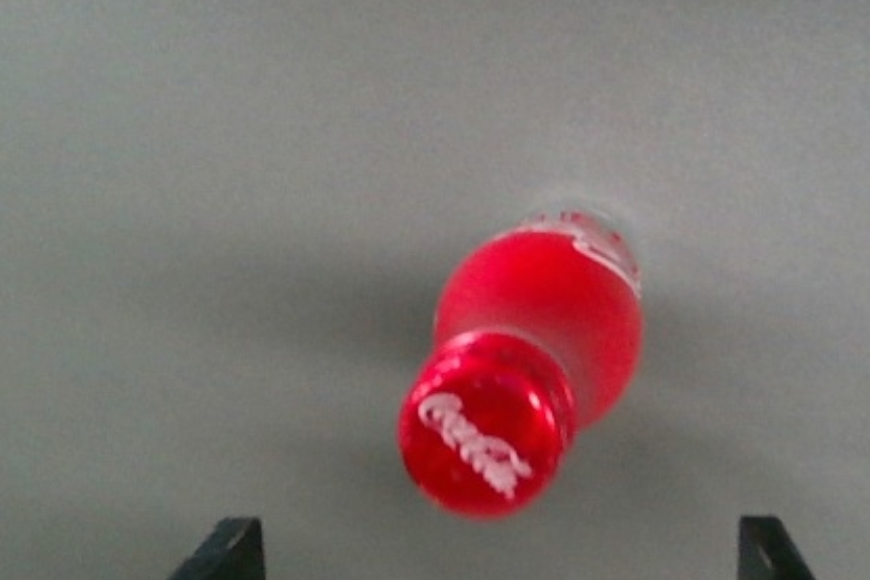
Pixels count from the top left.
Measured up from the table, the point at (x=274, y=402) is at 0.000 metres.
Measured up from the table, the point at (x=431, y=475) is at 0.181 metres.
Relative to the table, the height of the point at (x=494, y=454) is 0.182 metres.
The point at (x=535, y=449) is 0.181 metres above the table.
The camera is 0.296 metres above the table.
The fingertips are 0.150 metres off the table.
